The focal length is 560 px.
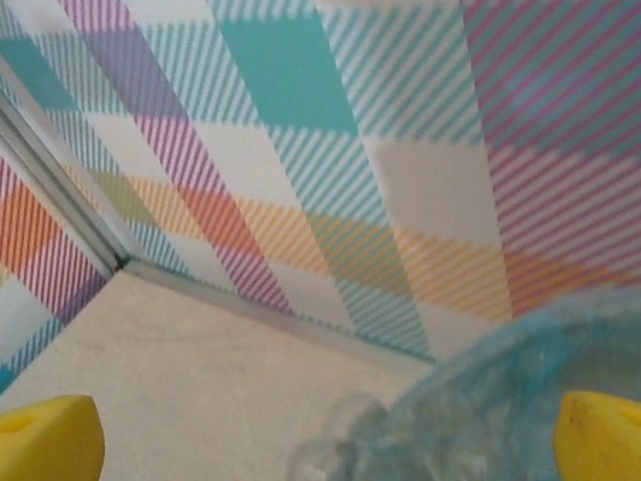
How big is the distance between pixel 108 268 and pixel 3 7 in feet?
1.401

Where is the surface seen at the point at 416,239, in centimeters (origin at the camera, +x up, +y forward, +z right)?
(0.1, 42.3, 7.2)

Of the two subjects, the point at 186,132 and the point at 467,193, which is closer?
the point at 467,193

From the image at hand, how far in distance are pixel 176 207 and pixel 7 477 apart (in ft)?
1.865

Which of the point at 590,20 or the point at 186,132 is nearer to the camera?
the point at 590,20

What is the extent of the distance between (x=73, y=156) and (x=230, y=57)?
0.381 meters

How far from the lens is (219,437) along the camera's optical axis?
0.546 meters

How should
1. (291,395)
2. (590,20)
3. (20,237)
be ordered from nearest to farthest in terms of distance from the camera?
1. (590,20)
2. (291,395)
3. (20,237)

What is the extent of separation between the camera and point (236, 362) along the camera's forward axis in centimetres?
60.6

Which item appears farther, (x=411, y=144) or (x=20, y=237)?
(x=20, y=237)

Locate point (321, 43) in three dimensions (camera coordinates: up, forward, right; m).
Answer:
(0.120, 0.332, 0.000)

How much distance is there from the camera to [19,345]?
76.3 cm

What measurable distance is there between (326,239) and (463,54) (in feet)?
0.783

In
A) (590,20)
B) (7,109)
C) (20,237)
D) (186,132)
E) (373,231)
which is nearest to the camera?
(590,20)

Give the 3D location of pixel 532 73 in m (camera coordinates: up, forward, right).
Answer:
(0.083, 0.273, 0.105)

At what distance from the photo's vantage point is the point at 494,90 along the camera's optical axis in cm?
29.1

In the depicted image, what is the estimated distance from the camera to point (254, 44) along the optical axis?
0.364m

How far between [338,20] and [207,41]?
118 mm

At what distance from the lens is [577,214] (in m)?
0.322

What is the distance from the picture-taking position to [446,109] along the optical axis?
31.8cm

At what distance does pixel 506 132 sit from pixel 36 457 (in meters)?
0.286

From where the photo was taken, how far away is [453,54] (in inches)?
11.38

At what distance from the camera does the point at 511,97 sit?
0.289 meters
